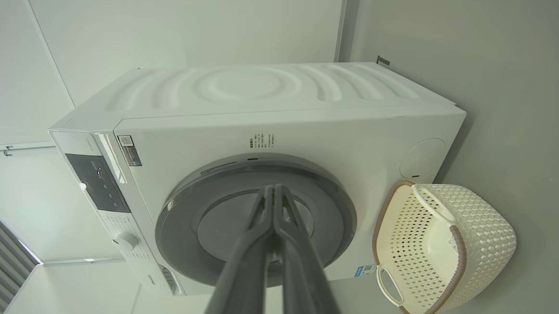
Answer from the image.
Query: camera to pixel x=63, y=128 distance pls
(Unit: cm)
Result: 38.5 cm
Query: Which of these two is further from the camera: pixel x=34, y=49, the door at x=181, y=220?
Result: Pixel x=34, y=49
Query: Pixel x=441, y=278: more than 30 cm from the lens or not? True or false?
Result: True
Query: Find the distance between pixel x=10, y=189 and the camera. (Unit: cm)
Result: 103.9 cm
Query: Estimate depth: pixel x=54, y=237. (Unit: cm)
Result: 122.7 cm
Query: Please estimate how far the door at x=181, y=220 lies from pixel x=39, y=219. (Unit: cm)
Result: 125.0 cm
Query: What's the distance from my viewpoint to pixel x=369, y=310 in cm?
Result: 102.7 cm
